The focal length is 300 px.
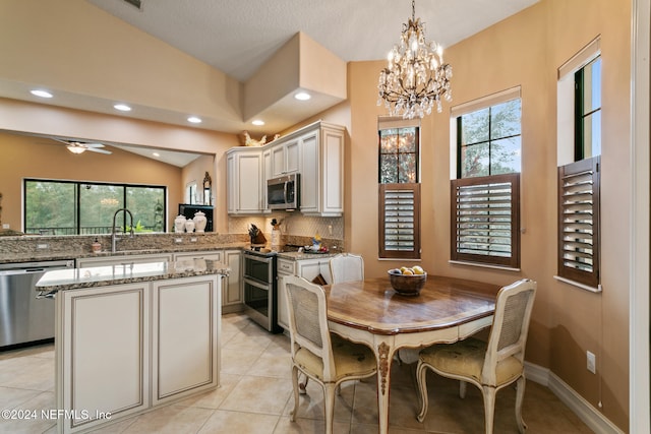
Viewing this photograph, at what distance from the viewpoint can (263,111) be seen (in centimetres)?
405

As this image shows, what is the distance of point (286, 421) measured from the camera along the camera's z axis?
2049mm

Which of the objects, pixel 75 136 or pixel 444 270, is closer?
pixel 444 270

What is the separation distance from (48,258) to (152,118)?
84.5 inches

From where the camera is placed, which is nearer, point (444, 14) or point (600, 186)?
point (600, 186)

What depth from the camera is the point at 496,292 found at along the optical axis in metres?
2.37

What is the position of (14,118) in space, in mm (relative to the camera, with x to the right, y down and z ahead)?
(-3634, -1154, 3535)

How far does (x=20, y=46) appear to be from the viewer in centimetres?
306

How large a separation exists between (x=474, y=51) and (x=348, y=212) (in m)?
2.10

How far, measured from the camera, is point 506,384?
1.82 meters

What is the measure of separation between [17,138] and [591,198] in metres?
6.91

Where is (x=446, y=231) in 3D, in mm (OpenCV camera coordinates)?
(1286, 152, 3225)

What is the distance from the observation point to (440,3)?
8.88 feet

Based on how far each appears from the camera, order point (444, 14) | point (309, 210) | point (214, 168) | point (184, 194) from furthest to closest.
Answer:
point (184, 194)
point (214, 168)
point (309, 210)
point (444, 14)

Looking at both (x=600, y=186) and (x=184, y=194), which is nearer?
(x=600, y=186)

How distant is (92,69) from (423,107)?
3666 millimetres

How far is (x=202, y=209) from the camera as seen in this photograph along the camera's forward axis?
4973 millimetres

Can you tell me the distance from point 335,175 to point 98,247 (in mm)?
3108

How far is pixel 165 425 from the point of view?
199cm

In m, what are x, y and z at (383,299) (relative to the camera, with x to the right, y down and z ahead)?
(0.42, 0.59, 2.17)

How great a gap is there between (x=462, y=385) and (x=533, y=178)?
1.80 metres

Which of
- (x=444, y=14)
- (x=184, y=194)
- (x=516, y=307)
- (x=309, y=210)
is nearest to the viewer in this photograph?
(x=516, y=307)

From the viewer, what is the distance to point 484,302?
2.09m
